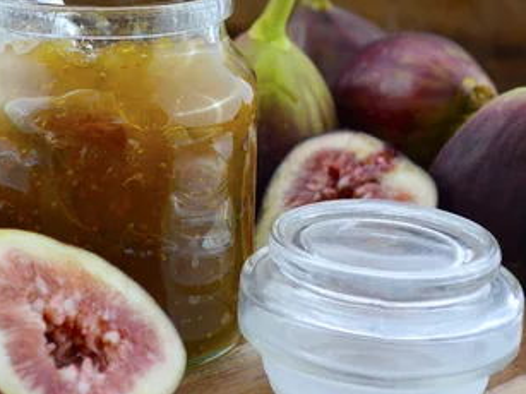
Operator: I'm trying to tell which is farther from the camera, the glass jar lid at [381, 293] or pixel [319, 101]. Format: JSON
Robot: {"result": "pixel [319, 101]"}
Operator: What's the distance to the glass jar at [110, 127] from the camera position? Answer in cm. No need to be exact. Format: JSON
Robot: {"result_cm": 50}
Operator: The cut fig half on board at [50, 340]: less than 21 cm from camera? Format: JSON
Robot: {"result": false}
Operator: distance camera the jar rim at [100, 17]
Answer in cm. No need to be exact. Format: JSON
Robot: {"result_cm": 51}
Operator: Guess how far pixel [293, 249] is from the lens. Answer in cm. No need to be exact. Format: JSON
Robot: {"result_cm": 50}
Operator: How far away from the viewer does pixel [100, 124] sit? Answer in cm. No need to be exact. Format: JSON
Robot: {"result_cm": 50}
